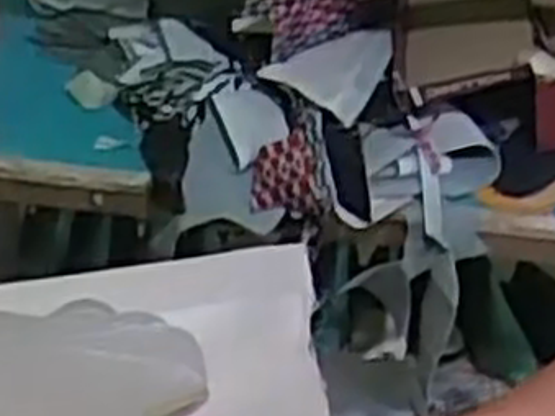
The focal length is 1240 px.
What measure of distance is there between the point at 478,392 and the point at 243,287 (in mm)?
799

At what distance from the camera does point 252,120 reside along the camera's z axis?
49.16 inches

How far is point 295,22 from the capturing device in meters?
1.298

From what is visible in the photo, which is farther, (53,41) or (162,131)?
(53,41)

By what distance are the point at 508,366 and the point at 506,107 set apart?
0.385 metres

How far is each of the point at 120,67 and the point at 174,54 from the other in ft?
0.203

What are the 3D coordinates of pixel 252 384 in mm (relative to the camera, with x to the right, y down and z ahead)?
(-19, 133, 941)

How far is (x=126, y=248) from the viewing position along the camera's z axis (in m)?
1.689

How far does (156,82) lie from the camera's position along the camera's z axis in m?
1.290

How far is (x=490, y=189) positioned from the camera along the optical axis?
1.240 metres

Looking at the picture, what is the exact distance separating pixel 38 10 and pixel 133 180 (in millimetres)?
275

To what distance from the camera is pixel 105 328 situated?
37.58 inches

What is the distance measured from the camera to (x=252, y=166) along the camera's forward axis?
123.1 cm

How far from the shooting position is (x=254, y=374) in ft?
3.113

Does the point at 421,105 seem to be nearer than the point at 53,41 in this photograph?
Yes

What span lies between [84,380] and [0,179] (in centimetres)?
40.8

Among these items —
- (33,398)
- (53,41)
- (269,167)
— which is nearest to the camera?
(33,398)

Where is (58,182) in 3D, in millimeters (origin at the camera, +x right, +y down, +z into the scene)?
(-225, -26, 1271)

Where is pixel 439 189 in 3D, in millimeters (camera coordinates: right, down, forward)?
(161, -19, 1232)

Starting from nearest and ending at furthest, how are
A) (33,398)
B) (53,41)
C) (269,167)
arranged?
(33,398), (269,167), (53,41)

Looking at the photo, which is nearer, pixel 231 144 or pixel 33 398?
pixel 33 398

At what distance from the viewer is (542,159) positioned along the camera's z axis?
1259mm

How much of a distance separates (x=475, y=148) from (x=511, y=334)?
1.018 feet
